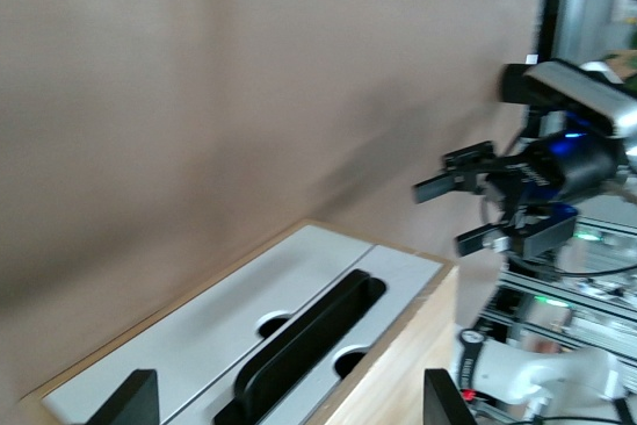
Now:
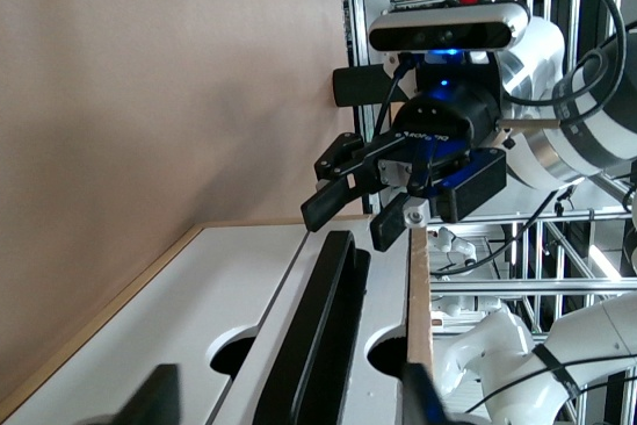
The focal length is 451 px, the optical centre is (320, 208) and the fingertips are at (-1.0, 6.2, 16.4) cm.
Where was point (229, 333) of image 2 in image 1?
[274, 313]
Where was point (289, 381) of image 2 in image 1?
[263, 359]
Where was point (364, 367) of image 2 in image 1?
[328, 365]
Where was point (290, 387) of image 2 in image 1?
[261, 363]
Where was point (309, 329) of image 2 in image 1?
[298, 329]
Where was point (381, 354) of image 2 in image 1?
[344, 360]
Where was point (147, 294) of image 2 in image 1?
[246, 269]
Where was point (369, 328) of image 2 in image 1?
[349, 341]
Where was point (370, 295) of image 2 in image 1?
[366, 319]
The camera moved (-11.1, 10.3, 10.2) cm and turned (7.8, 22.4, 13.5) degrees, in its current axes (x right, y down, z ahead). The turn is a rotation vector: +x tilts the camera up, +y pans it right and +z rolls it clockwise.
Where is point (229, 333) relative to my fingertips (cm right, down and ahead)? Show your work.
In image 1: (274, 313)
Lens distortion: small
Corrected for the turn = (274, 313) rotated by (-7.8, -22.4, -13.5) degrees = (113, 430)
Parallax in x = 113 - 229 = -116 px
Pixels from centre = 113 - 320 = -207 px
Depth = (focal length × move right - pixels from centre × move ahead) / parallax = (451 × (-11.1) - (-207) × 10.2) / (-116) = (-5006.1 - (-2111.4)) / (-116) = -2894.7 / (-116) = 25.0 cm
Right of the camera = (x - centre x) × depth / focal length = (229 - 320) × 25.0 / 451 = -5.0 cm
Down from the camera = (y - centre y) × depth / focal length = (333 - 208) × 25.0 / 451 = 6.9 cm
From the fingertips = (right, down, depth) - fingertips = (-5.0, 6.9, 25.0) - (-1.0, 6.2, 16.4) = (-4.0, 0.7, 8.6) cm
Between the fingers? no
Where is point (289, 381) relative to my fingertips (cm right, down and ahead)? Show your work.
In image 1: (263, 359)
Lens distortion: small
Corrected for the turn = (263, 359) rotated by (-7.8, -22.4, -13.5) degrees = (110, 490)
Parallax in x = 110 - 289 = -179 px
Pixels from centre = 110 - 320 = -210 px
Depth = (focal length × move right - pixels from centre × move ahead) / parallax = (451 × (-11.1) - (-210) × 10.2) / (-179) = (-5006.1 - (-2142)) / (-179) = -2864.1 / (-179) = 16.0 cm
Right of the camera = (x - centre x) × depth / focal length = (289 - 320) × 16.0 / 451 = -1.1 cm
Down from the camera = (y - centre y) × depth / focal length = (381 - 208) × 16.0 / 451 = 6.1 cm
From the fingertips = (right, down, depth) - fingertips = (-1.1, 6.1, 16.0) - (-1.0, 6.2, 16.4) = (-0.1, -0.1, -0.4) cm
Between the fingers? yes
